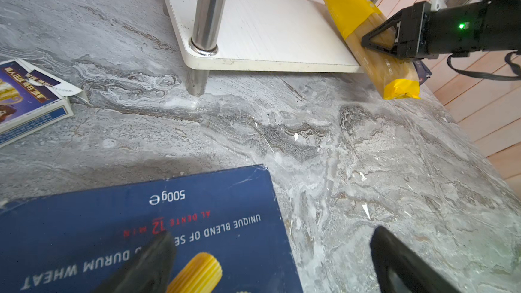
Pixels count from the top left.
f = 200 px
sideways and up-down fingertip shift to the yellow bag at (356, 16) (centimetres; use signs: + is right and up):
+16.0, +8.7
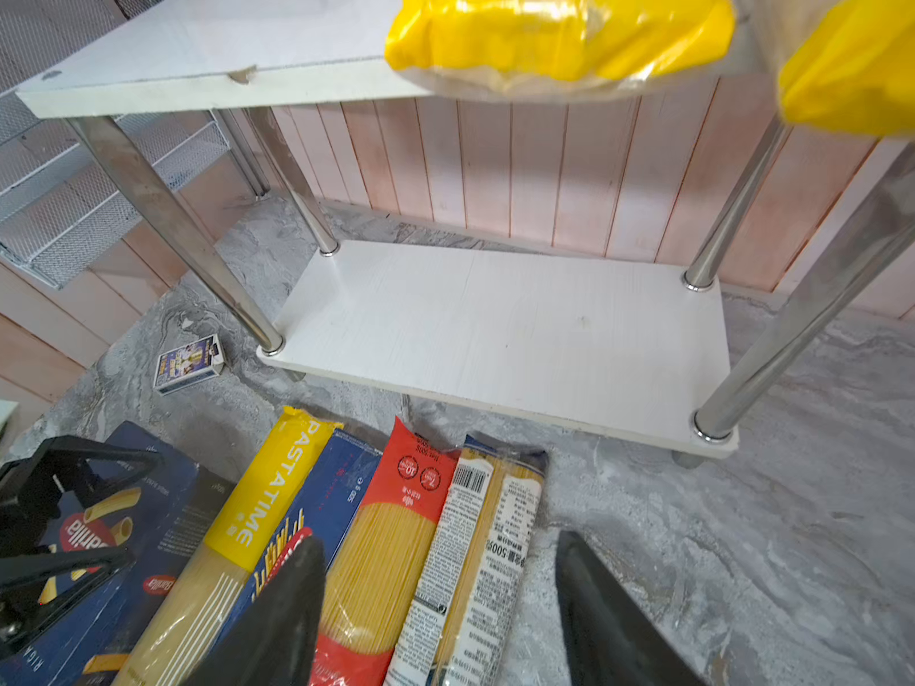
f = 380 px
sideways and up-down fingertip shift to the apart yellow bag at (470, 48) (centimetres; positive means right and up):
+1.2, +10.7
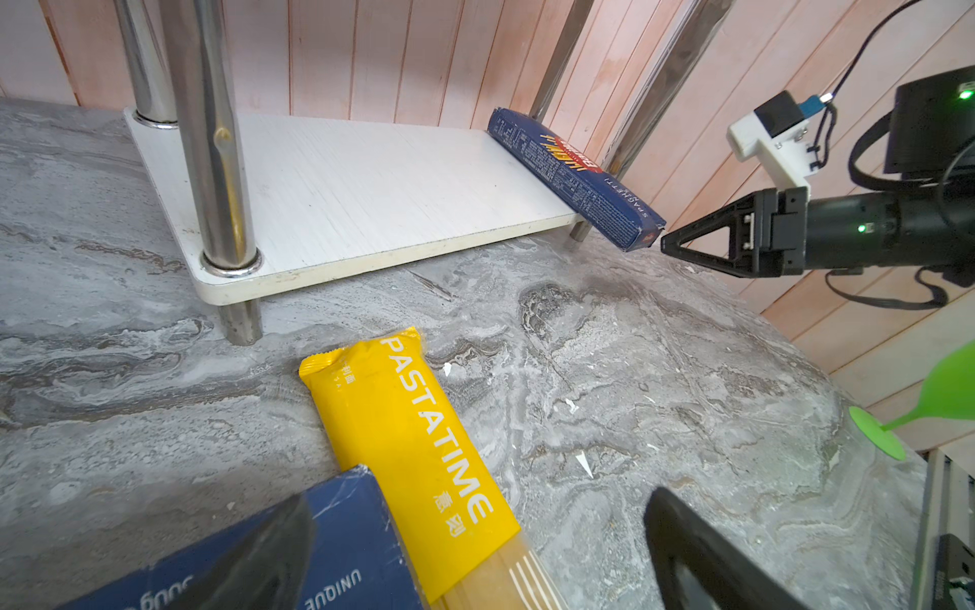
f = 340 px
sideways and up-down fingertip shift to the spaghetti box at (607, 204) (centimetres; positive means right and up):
+15.7, +1.6
